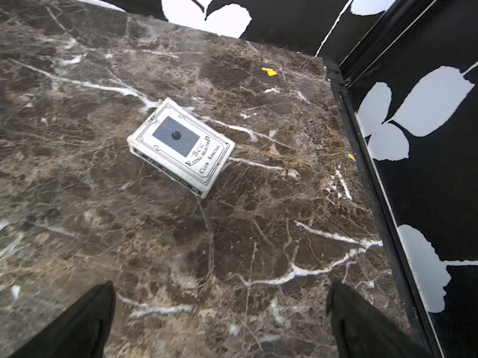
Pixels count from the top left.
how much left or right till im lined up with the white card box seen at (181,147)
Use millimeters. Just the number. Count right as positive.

-39

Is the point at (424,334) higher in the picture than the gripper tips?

no

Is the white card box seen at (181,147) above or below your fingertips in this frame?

above

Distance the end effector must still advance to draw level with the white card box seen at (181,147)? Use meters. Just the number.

0.142

